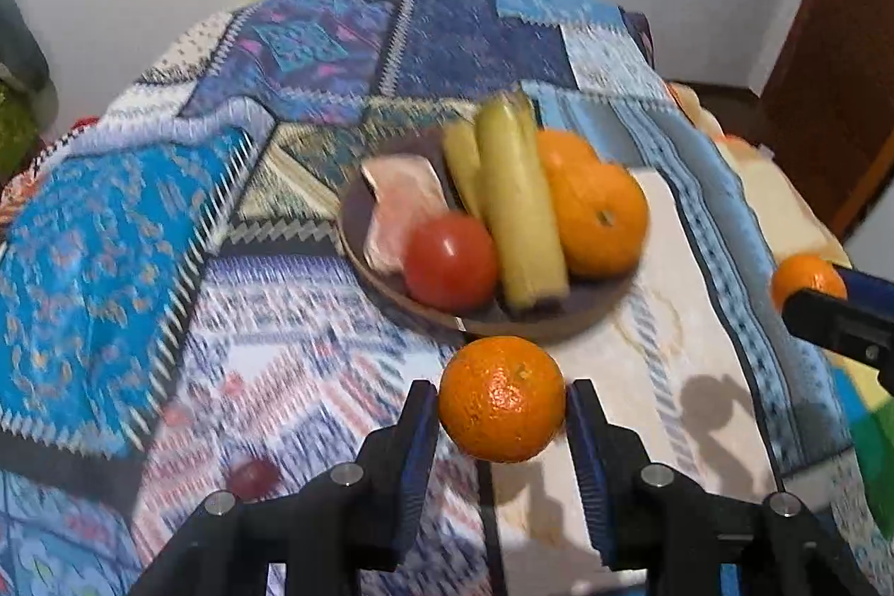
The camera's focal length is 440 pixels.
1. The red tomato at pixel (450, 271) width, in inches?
1.7 inches
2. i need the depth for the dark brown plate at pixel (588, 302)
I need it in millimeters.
238 millimeters
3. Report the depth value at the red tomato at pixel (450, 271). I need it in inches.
7.8 inches
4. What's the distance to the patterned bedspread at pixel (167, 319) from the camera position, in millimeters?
186 millimeters
